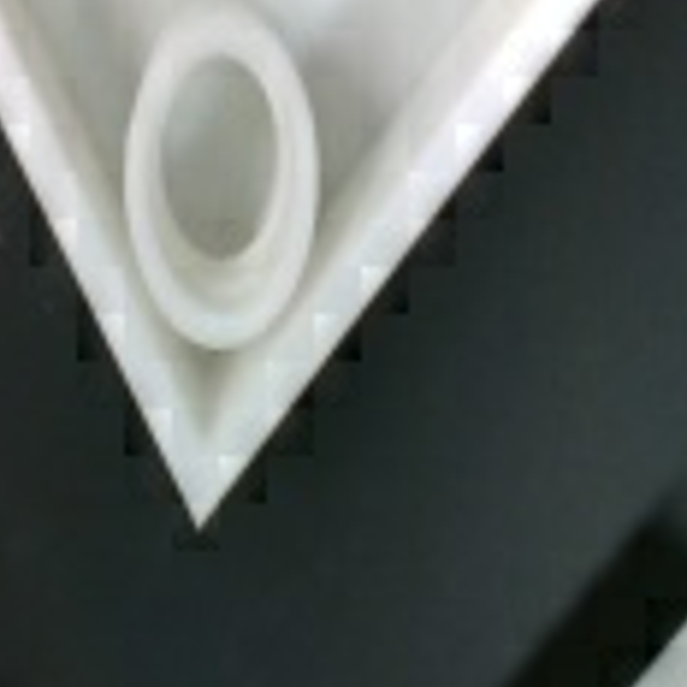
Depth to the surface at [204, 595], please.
19.7 cm
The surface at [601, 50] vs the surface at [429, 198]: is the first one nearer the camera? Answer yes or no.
no
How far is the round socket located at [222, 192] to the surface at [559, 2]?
6.4 cm
